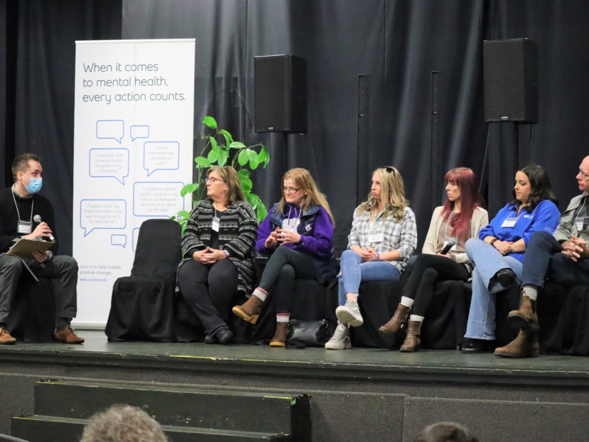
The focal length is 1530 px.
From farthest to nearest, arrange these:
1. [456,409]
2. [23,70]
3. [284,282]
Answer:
[23,70] > [284,282] > [456,409]

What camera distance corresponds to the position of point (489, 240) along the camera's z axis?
27.5ft

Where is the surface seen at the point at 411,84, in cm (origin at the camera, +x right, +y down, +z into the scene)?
(85, -99, 1110)

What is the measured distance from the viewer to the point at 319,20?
457 inches

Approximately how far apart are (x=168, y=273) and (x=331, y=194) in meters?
2.45

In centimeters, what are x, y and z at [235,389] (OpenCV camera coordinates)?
(-28, 81, 735)

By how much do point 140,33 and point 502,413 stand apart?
6.45 m

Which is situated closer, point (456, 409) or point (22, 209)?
point (456, 409)

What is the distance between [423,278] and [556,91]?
284 cm

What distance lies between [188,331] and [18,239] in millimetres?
1138

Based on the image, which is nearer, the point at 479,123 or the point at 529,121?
the point at 529,121

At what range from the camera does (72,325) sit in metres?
11.2

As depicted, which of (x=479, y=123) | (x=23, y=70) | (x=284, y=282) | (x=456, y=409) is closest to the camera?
(x=456, y=409)

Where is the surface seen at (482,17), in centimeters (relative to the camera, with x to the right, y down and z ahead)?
(132, -143, 1071)

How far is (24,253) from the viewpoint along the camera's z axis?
882 cm

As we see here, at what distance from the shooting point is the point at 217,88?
1198cm

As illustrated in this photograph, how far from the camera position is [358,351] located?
26.6 feet

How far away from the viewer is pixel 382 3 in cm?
1130

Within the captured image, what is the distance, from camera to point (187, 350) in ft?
26.7

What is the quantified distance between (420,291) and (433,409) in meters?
1.43

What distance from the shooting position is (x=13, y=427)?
24.4 ft

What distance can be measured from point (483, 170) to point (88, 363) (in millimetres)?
3770

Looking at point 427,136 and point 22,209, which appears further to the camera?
point 427,136
